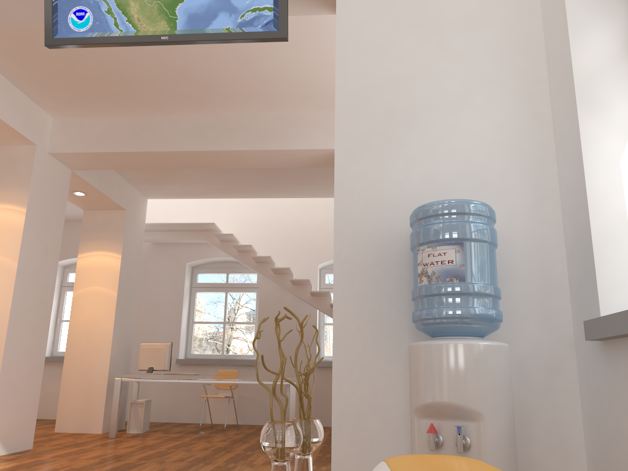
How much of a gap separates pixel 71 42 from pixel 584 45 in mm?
2700

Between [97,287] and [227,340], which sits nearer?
[97,287]

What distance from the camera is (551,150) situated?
9.05ft

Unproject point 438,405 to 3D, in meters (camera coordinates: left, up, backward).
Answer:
(-0.48, -0.65, -2.10)

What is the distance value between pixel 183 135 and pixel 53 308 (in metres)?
5.63

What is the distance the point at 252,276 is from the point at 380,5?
882cm

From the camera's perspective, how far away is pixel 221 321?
443 inches

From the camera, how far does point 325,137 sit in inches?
218

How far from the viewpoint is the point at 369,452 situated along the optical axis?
2.47m

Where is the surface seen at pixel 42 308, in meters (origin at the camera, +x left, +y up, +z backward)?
(2.82, -0.76, -5.65)

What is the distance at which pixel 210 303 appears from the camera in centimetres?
1136

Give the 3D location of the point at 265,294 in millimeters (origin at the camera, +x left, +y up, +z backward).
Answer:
(824, -990, -9191)

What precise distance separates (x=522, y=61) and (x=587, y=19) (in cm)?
38

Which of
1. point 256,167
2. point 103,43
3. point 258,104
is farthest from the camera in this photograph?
point 256,167

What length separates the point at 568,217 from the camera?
259 centimetres

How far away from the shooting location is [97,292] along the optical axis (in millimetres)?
7427

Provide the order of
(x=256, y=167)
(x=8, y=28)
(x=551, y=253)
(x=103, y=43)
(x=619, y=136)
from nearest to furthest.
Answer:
(x=619, y=136) < (x=551, y=253) < (x=103, y=43) < (x=8, y=28) < (x=256, y=167)

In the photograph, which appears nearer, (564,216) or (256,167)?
(564,216)

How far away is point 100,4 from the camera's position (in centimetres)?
307

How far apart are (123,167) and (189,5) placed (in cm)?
343

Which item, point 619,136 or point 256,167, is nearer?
point 619,136

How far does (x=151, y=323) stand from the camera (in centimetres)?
922

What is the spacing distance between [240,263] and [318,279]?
4.83 feet
